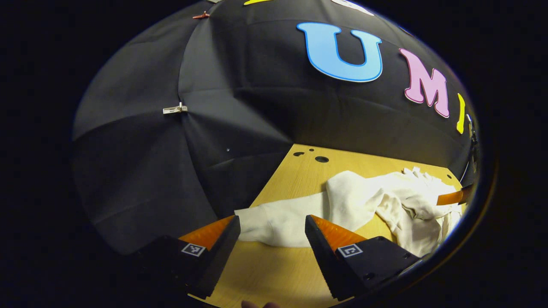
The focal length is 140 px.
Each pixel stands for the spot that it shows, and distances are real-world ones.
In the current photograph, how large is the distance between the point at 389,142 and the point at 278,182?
1.693ft

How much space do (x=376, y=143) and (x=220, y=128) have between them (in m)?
0.651

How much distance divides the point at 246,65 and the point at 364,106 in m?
0.481

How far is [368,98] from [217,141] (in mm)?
601

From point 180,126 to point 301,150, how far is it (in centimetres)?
48.8

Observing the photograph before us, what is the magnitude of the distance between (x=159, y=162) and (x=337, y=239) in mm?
468

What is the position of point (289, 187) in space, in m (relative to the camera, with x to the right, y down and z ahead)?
(0.042, 0.091, 0.361)

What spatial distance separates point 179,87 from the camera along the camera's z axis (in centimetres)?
34.1

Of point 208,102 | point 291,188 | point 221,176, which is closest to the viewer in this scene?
point 291,188

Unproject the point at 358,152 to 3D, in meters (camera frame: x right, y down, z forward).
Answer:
(0.377, -0.027, 0.526)

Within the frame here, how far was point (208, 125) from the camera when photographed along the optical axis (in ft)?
1.507

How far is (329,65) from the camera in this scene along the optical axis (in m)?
0.332

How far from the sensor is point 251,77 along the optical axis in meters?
0.438

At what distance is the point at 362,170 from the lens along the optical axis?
0.425 metres

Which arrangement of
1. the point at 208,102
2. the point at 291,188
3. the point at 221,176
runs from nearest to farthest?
the point at 291,188 < the point at 208,102 < the point at 221,176

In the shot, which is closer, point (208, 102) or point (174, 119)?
point (174, 119)

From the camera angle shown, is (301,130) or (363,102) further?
(301,130)

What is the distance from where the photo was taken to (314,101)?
44.4 cm

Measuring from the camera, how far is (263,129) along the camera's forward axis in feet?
1.839

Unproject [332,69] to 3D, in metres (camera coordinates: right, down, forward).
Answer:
(0.195, -0.334, 0.338)

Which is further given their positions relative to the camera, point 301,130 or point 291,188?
point 301,130

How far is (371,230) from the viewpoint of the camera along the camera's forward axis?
18.8 cm

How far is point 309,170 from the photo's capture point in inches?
17.11
